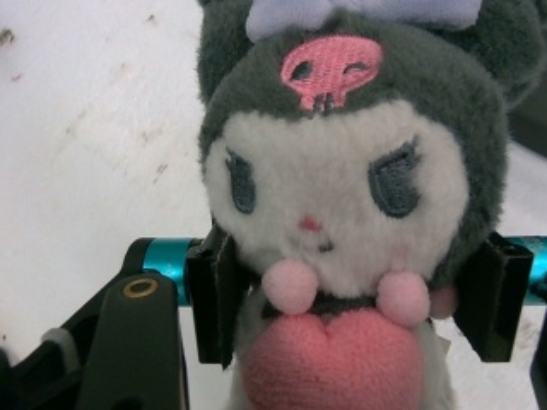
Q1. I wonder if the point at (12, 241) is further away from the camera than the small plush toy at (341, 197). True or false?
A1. true

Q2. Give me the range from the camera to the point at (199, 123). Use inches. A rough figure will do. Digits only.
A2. 11

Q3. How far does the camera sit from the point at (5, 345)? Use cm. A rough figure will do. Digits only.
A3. 27

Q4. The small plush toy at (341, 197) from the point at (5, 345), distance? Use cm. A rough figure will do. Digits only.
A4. 31

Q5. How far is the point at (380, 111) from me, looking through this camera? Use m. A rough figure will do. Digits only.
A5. 0.06

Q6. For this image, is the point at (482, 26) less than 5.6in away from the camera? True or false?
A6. true

